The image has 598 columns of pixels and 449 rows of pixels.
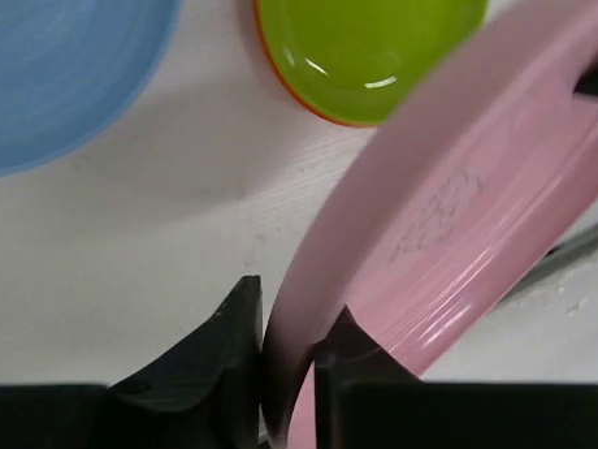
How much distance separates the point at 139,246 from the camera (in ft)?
1.003

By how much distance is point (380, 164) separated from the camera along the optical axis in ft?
0.308

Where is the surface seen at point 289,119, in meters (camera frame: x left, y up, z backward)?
(0.006, 0.064, -0.315)

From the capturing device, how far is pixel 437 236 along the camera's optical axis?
20.2 centimetres

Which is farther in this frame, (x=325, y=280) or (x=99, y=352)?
(x=99, y=352)

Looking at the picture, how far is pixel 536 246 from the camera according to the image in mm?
232

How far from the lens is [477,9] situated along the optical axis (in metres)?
0.318

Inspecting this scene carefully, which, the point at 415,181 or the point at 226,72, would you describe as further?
the point at 226,72

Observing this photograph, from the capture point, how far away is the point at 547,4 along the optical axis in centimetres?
9.7

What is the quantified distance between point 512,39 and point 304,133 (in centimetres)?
23.3

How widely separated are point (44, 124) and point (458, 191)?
0.600ft

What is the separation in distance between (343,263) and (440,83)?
3.8 centimetres

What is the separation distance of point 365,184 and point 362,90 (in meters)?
0.234

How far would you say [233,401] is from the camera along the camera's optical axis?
0.251ft

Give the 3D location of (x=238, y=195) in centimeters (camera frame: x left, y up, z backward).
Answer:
(3.8, 1.8, -32.0)

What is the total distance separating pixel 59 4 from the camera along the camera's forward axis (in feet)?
0.753

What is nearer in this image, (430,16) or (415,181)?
(415,181)

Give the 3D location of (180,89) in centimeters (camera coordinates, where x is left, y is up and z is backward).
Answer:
(6.5, 7.4, -28.2)

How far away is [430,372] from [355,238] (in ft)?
1.329

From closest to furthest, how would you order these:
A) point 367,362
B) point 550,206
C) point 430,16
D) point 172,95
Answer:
point 367,362 < point 550,206 < point 172,95 < point 430,16

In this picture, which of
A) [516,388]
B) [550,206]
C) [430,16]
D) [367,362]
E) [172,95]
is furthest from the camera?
[430,16]

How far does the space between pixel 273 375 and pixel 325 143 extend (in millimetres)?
238

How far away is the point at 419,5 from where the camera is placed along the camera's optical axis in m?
0.311
